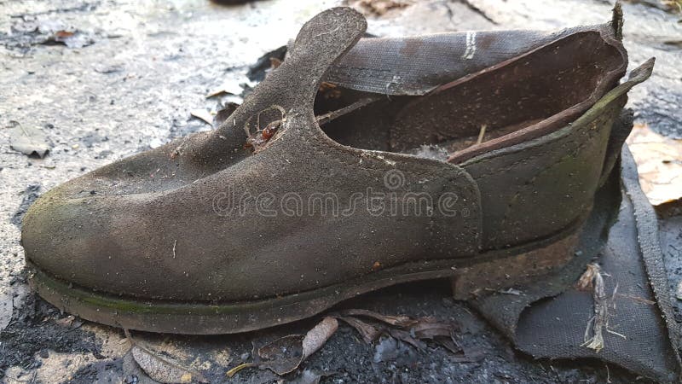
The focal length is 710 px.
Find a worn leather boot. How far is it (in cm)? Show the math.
Pixel: (346, 178)
Edge pixels: (31, 276), (649, 72)
Apparent size = √((649 − 31)² + (276 − 72)²) = 651 px
Real size ≈ 29.0 cm
Depth = focal length × real size ÷ apparent size = 710 × 29.0 ÷ 651 = 31.6 cm
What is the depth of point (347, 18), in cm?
33.6
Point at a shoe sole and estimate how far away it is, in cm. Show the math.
Pixel: (308, 299)
Edge pixels: (39, 294), (572, 252)
Apparent size = √((572 − 39)² + (294 − 252)²) = 535 px
Real size ≈ 23.6 cm
Depth = focal length × real size ÷ apparent size = 710 × 23.6 ÷ 535 = 31.3 cm
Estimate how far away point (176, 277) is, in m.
0.302
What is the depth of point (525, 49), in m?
0.359
